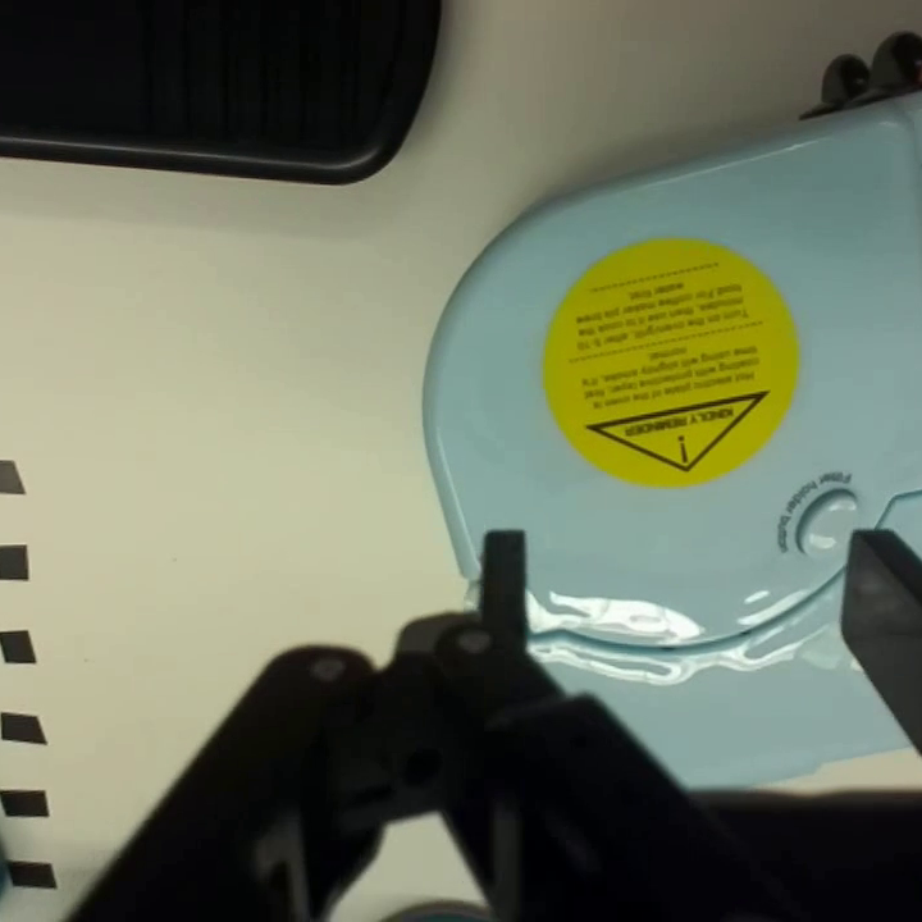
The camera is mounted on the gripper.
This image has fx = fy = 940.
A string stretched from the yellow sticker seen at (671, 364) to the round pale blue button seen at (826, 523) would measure 60 millimeters.
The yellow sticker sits 239 millimeters from the camera.
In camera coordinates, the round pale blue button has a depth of 249 millimeters.
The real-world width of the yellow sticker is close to 65 millimeters.
